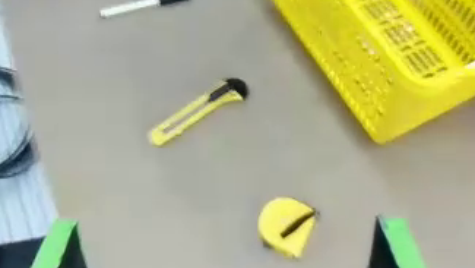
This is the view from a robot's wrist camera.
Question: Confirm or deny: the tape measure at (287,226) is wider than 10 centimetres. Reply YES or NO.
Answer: NO

